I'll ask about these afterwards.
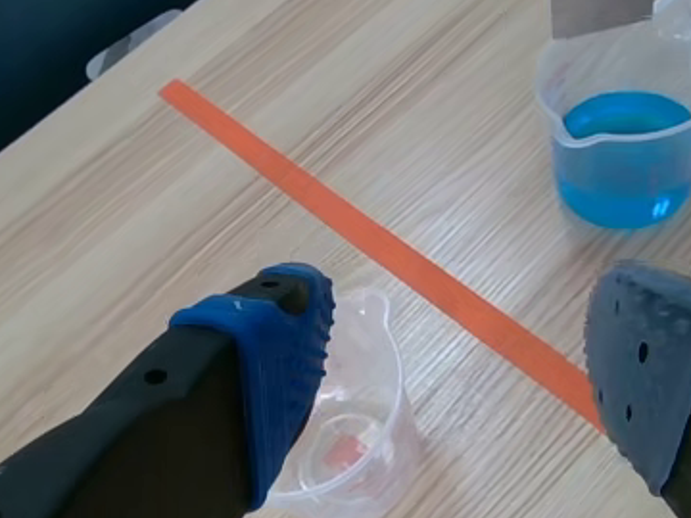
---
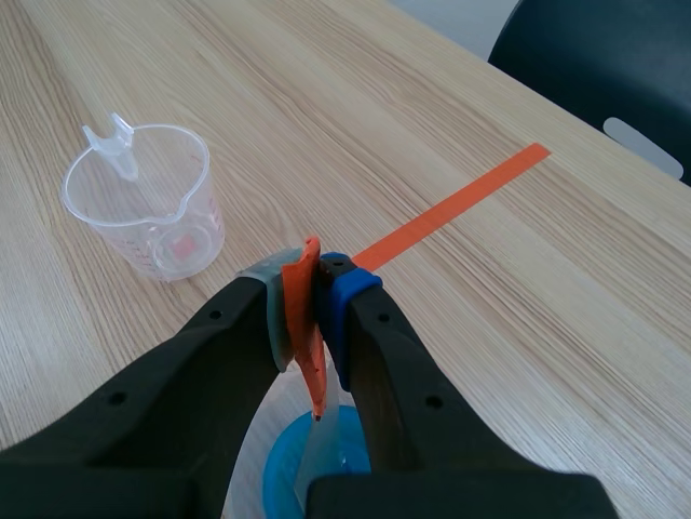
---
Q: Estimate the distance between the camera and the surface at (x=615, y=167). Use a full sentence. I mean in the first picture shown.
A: The camera's distance to the surface at (x=615, y=167) comes out to 36.1 cm.
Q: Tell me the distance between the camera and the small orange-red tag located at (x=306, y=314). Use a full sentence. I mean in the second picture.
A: The camera depth at the small orange-red tag located at (x=306, y=314) is 12.1 cm.
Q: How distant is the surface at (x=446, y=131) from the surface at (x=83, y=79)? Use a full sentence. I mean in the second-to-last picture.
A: The vector from the surface at (x=83, y=79) to the surface at (x=446, y=131) has a length of 39.1 cm.
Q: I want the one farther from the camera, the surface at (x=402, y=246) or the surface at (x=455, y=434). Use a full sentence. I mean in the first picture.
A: As for the surface at (x=402, y=246) and the surface at (x=455, y=434), the farther away is the surface at (x=402, y=246).
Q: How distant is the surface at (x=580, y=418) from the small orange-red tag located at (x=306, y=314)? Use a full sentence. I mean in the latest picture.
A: Going straight from the small orange-red tag located at (x=306, y=314) to the surface at (x=580, y=418) covers 23.1 cm.
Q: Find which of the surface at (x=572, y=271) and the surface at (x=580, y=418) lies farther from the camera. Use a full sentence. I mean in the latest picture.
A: Seen from the camera, of the surface at (x=572, y=271) and the surface at (x=580, y=418) the further one is the surface at (x=572, y=271).
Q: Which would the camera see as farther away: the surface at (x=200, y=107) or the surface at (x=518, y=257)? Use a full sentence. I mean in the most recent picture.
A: Ranking the surface at (x=200, y=107) and the surface at (x=518, y=257) by depth, the farther comes out as the surface at (x=200, y=107).
